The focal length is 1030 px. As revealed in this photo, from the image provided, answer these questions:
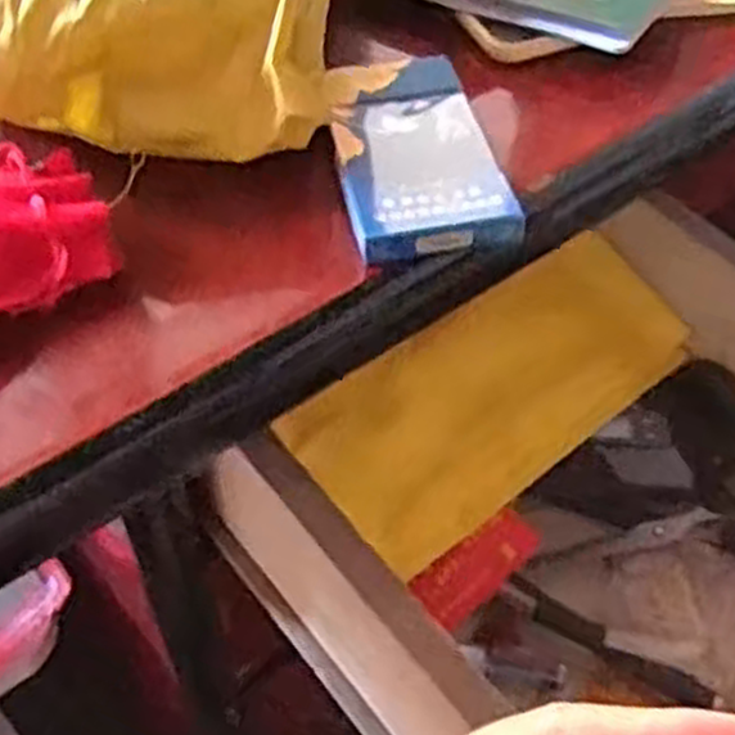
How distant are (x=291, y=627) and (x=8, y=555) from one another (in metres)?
0.178

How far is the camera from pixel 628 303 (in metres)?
0.520

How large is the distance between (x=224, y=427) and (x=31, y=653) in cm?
35.2

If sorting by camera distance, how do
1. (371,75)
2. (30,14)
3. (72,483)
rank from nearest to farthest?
(72,483), (30,14), (371,75)

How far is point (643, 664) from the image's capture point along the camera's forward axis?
449 millimetres

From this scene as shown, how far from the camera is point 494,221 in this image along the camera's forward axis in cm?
34.8

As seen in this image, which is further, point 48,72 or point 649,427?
point 649,427

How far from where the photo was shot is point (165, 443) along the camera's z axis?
1.056 ft

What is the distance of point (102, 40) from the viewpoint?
0.340 meters

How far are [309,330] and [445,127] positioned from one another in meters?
0.099

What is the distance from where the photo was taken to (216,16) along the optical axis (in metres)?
0.344

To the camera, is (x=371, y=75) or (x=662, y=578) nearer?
(x=371, y=75)

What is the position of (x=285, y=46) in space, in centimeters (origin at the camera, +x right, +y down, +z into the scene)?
(-2.7, -10.7, 34.1)

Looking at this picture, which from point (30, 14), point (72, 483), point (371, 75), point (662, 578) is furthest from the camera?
point (662, 578)

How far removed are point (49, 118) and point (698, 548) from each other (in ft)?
1.126

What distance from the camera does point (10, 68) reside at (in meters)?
0.338

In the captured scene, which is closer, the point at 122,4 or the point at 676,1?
the point at 122,4

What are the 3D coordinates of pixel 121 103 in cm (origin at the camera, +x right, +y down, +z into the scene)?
(-8.8, -9.4, 36.1)

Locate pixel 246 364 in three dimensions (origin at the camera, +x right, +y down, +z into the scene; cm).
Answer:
(-3.9, -0.1, 33.1)

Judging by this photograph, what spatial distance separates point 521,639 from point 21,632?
31.5cm

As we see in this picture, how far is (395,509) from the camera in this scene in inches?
17.84

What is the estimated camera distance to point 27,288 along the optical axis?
327 mm
